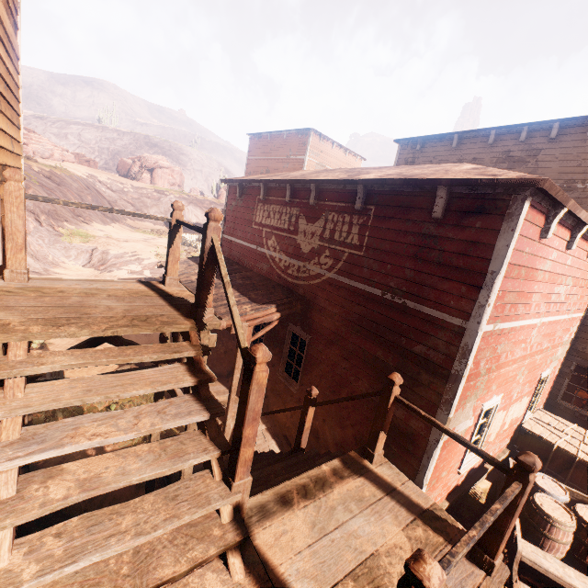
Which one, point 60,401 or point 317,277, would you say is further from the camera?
point 317,277

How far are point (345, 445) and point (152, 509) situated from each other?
5.22 metres

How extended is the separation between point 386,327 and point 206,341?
3734 mm

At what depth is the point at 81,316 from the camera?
8.89 ft

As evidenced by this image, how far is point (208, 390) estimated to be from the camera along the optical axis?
9.37 feet

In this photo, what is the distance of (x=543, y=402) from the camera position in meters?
9.83

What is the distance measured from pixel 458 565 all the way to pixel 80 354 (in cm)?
379

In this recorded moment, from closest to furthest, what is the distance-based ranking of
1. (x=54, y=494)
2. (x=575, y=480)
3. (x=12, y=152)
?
1. (x=54, y=494)
2. (x=12, y=152)
3. (x=575, y=480)

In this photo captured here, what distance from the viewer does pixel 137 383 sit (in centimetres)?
254

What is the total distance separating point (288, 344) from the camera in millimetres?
8359

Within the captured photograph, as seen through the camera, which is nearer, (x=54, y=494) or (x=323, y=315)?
(x=54, y=494)

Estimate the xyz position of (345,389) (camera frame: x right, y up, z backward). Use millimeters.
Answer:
(1158, -2121, -6559)

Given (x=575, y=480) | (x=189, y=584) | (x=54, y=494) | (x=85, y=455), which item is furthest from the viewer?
(x=575, y=480)

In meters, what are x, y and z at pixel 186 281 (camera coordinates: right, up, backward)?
(-3.24, 0.37, -8.81)

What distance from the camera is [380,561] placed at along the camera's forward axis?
2.54m

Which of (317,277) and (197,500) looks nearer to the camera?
(197,500)

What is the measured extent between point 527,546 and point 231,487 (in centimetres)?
585

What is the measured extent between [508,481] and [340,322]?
4.41 m

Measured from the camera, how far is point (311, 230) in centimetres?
757

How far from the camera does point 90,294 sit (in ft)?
10.8

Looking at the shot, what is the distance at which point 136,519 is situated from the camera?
2084 mm

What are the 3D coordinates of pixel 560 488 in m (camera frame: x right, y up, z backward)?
(5.33, -3.88, -5.88)

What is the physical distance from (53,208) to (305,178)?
25.6 meters
